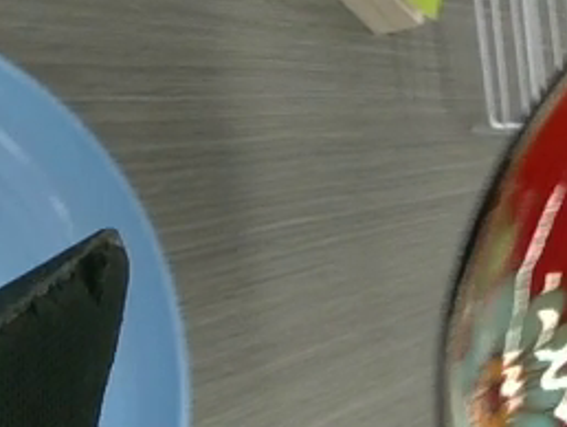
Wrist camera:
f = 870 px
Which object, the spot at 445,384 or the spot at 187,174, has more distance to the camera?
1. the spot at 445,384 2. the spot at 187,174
2
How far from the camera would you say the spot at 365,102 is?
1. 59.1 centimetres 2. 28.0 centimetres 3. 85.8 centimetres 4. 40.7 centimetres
4
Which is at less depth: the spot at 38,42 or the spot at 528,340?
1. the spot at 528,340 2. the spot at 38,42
1
